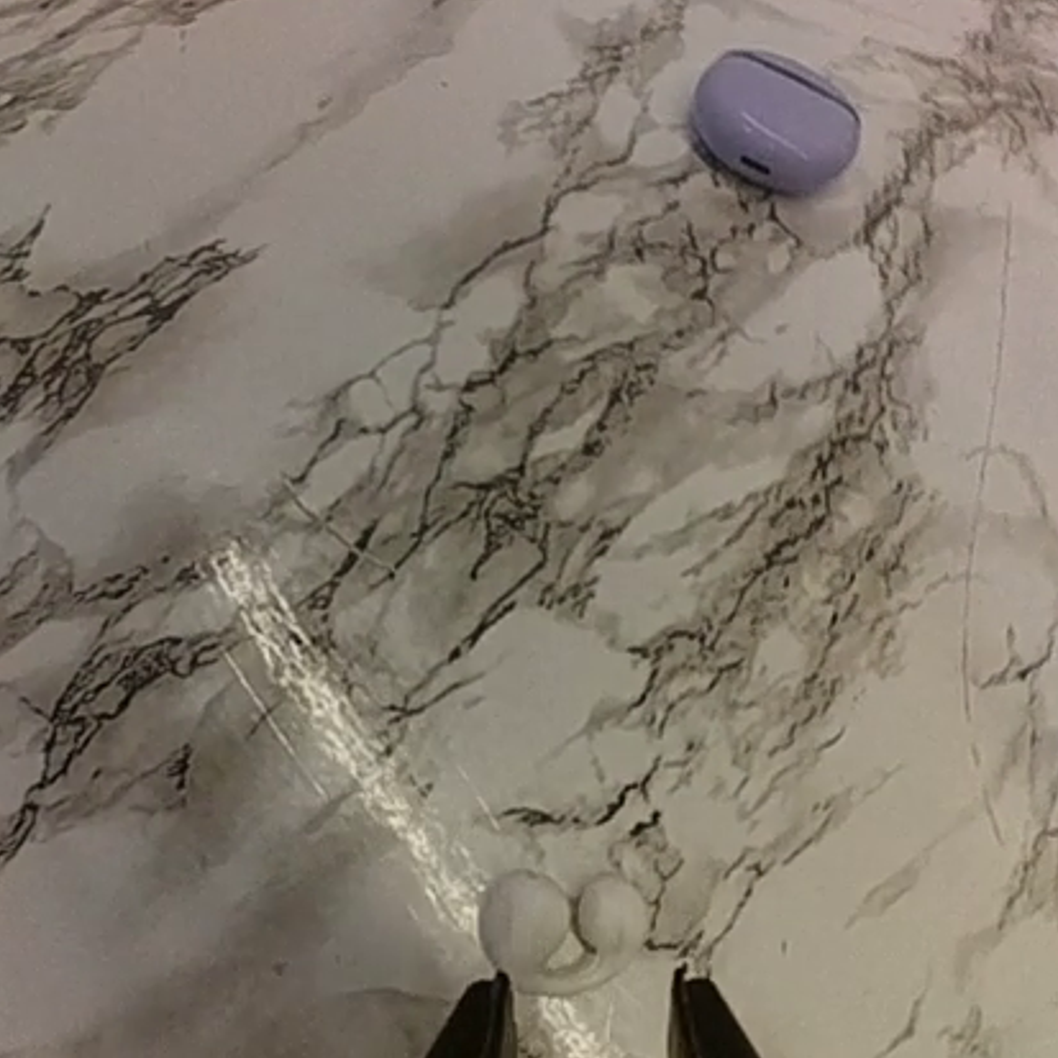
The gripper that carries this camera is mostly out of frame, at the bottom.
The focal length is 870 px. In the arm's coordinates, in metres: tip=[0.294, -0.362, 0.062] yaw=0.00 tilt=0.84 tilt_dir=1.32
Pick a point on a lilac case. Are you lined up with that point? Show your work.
Lilac case: pixel (769, 116)
Spot straight below the gripper: (515, 977)
Offset right in the image ≈ 0.060 m
Offset up in the image ≈ 0.204 m
Image right, in the arm's axes = (cos(yaw), sin(yaw)) = (cos(0.00), sin(0.00)) = (1.000, 0.000)
Image up, in the arm's axes = (-sin(yaw), cos(yaw)) = (0.000, 1.000)
Move = offset right × image right + offset up × image up = 0.060 × (1.000, 0.000) + 0.204 × (0.000, 1.000) = (0.060, 0.204) m
Goal = tip + move = (0.294, -0.362) + (0.060, 0.204) = (0.354, -0.158) m
Length of the move = √(0.060² + 0.204²) = 0.213 m
Lined up (within 0.02 m)? 0.213 ≥ 0.02, so no
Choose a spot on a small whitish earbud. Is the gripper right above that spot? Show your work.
Small whitish earbud: pixel (526, 908)
Spot straight below the gripper: (515, 977)
Offset right in the image ≈ 0.001 m
Offset up in the image ≈ 0.013 m
Image right, in the arm's axes = (cos(yaw), sin(yaw)) = (cos(0.00), sin(0.00)) = (1.000, 0.000)
Image up, in the arm's axes = (-sin(yaw), cos(yaw)) = (0.000, 1.000)
Move = offset right × image right + offset up × image up = 0.001 × (1.000, 0.000) + 0.013 × (0.000, 1.000) = (0.001, 0.013) m
Goal = tip + move = (0.294, -0.362) + (0.001, 0.013) = (0.295, -0.349) m
Length of the move = √(0.001² + 0.013²) = 0.013 m
Lined up (within 0.02 m)? 0.013 < 0.02, so yes
